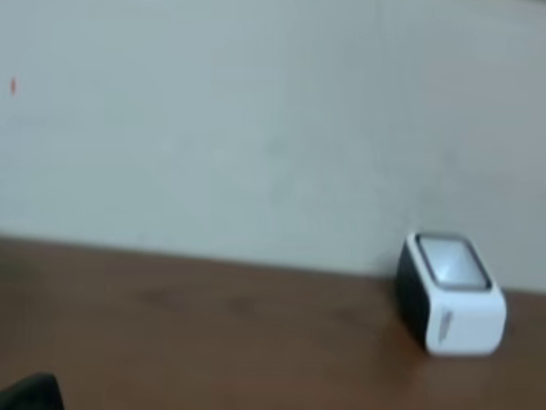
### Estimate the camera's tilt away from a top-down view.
70°

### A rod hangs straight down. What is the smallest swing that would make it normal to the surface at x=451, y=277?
17°

